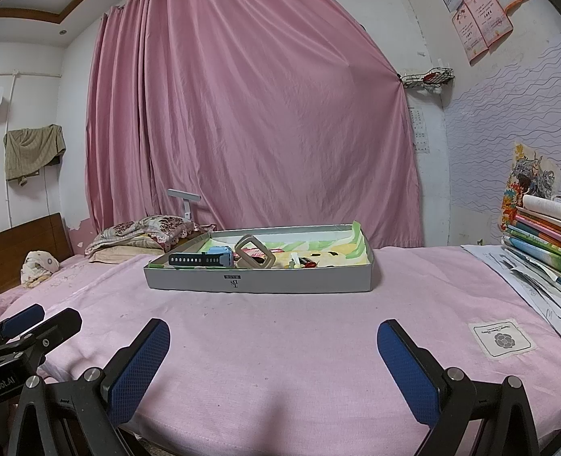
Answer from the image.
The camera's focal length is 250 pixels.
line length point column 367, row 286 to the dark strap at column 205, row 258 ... 22.5 centimeters
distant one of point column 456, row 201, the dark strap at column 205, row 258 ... point column 456, row 201
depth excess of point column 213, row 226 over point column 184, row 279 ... 115.2 centimeters
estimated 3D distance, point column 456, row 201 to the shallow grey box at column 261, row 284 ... 131.7 centimeters
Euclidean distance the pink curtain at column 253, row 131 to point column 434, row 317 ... 136.1 centimeters
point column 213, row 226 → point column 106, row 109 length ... 136.0 centimeters
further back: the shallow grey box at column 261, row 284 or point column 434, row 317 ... the shallow grey box at column 261, row 284
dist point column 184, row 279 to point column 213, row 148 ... 124.9 centimeters
